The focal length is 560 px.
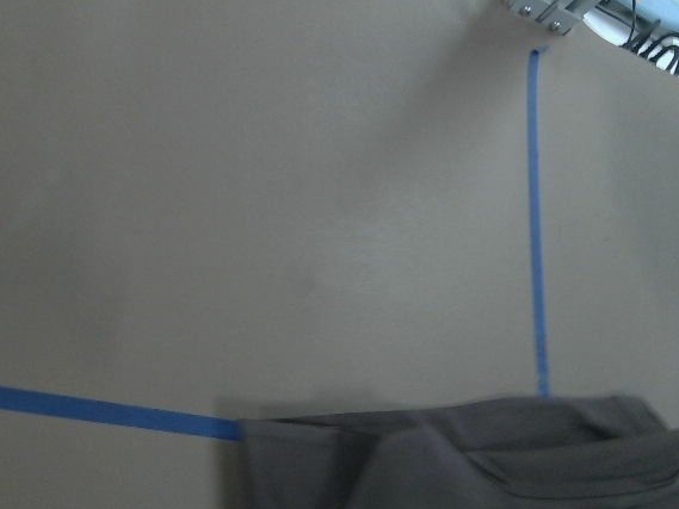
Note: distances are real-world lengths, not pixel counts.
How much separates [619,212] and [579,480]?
22.5 centimetres

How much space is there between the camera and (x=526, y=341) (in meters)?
0.389

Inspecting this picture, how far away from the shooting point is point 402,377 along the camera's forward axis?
33.9 cm

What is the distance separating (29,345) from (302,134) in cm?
20.3

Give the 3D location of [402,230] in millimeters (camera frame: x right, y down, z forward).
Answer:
(42, -16, 374)

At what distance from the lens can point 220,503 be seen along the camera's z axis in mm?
275

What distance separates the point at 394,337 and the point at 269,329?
3.20 inches

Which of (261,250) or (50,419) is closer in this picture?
(50,419)

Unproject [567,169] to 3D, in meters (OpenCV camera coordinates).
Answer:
(0.186, -0.069, 0.461)

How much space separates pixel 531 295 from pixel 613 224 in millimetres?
119

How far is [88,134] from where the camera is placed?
0.305 meters

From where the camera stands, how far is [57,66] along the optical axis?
1.016ft

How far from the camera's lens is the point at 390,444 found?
1.054 feet

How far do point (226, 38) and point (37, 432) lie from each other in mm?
257

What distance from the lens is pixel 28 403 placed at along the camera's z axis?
0.832ft

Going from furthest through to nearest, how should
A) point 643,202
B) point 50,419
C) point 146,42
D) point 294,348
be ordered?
point 643,202, point 146,42, point 294,348, point 50,419

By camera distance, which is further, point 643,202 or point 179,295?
point 643,202

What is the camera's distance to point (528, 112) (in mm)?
462

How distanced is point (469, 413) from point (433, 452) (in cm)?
3.7

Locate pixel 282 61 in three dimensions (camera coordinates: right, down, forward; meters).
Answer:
(-0.038, -0.130, 0.375)

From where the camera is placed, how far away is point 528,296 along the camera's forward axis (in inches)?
15.85

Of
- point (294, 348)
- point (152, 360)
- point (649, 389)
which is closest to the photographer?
point (152, 360)

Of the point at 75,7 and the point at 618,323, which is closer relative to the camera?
the point at 75,7
